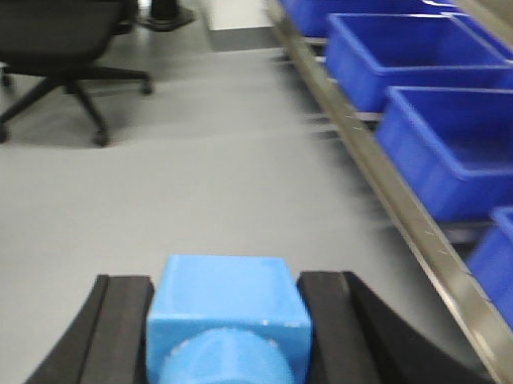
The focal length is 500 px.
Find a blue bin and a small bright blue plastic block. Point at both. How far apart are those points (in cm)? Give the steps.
Blue bin: at (467, 146), depth ≈ 146.8 cm
Small bright blue plastic block: at (206, 292), depth ≈ 10.2 cm
Offset across the image ≈ 72.6 cm
Depth offset = 146.8 − 10.2 = 136.6 cm
Total distance = √(offset across the image² + depth offset²) = √(72.6² + 136.6²) = 154.7 cm
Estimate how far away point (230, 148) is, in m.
1.871
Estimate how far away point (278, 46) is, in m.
2.429
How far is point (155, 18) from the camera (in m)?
2.574
